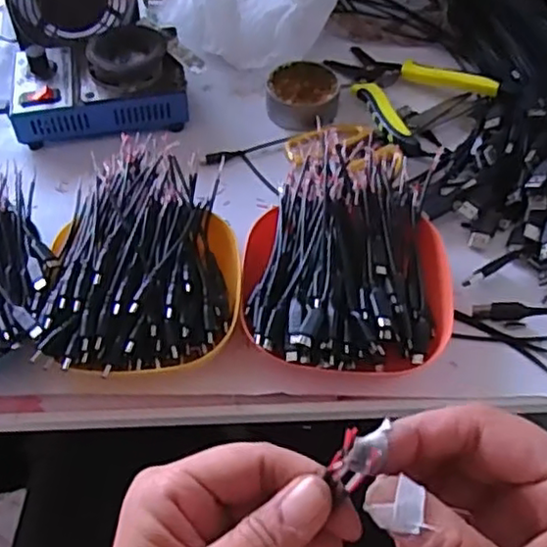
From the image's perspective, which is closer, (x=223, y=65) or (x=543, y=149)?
(x=543, y=149)

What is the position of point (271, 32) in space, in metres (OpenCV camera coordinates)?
(-0.003, -0.214, 0.603)

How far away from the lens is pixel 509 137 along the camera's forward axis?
545mm

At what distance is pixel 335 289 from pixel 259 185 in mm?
156

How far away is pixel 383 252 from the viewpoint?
46.0cm

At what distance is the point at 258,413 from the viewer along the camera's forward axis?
1.418 ft

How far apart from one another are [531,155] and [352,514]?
379mm

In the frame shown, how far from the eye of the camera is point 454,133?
0.585 metres

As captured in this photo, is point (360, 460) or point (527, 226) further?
point (527, 226)

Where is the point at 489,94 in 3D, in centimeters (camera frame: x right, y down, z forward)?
(18.1, -15.1, 59.0)

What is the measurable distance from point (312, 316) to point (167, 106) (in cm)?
25.4

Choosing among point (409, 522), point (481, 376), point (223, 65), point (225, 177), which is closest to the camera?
point (409, 522)

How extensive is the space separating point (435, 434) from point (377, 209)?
26.5 cm

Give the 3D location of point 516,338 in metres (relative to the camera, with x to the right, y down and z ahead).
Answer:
(0.161, 0.044, 0.465)

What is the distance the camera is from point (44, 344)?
0.405 m

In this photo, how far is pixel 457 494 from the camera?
0.261 metres

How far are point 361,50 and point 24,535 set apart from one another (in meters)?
0.513

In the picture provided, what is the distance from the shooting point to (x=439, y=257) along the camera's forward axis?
0.470 metres

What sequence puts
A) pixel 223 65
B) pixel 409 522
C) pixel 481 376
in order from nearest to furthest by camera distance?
pixel 409 522, pixel 481 376, pixel 223 65

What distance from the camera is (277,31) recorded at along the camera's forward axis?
0.603m

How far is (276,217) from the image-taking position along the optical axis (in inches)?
18.89

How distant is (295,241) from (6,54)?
14.74 inches

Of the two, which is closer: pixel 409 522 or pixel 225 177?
pixel 409 522
